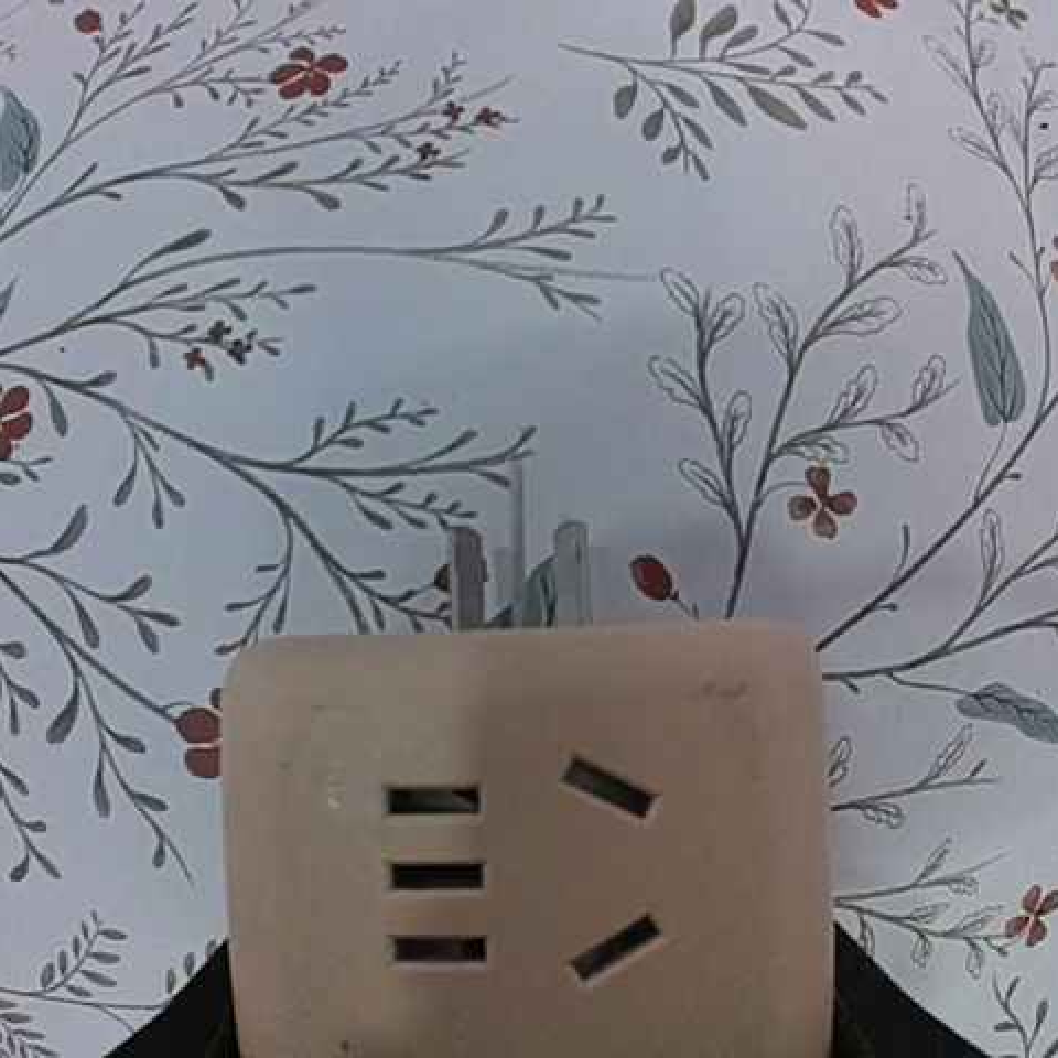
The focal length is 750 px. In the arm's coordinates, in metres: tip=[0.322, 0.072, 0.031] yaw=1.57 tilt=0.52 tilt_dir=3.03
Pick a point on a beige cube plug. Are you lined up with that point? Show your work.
Beige cube plug: pixel (514, 843)
Where the gripper would land: (524, 855)
Gap right in the image ≈ -0.004 m
Gap up in the image ≈ 0.024 m
Image right, in the arm's axes = (cos(yaw), sin(yaw)) = (cos(1.57), sin(1.57)) = (0.001, 1.000)
Image up, in the arm's axes = (-sin(yaw), cos(yaw)) = (-1.000, 0.001)
Move = gap right * image right + gap up * image up = -0.004 * (0.001, 1.000) + 0.024 * (-1.000, 0.001) = (-0.024, -0.004) m
New position = tip + move = (0.322, 0.072) + (-0.024, -0.004) = (0.298, 0.068) m
Length of the move = sqrt((-0.024)^2 + (-0.004)^2) = 0.024 m
Lined up (within 0.02 m)? 0.024 >= 0.02, so no
